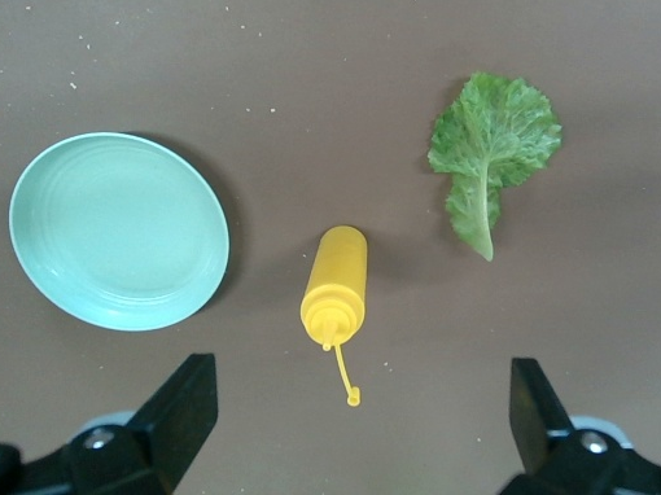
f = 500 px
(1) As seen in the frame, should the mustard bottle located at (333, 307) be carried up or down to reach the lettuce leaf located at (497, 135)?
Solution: up
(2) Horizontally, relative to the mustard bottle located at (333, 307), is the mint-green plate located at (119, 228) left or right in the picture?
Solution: left
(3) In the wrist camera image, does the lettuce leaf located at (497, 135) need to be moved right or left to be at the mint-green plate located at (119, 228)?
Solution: left
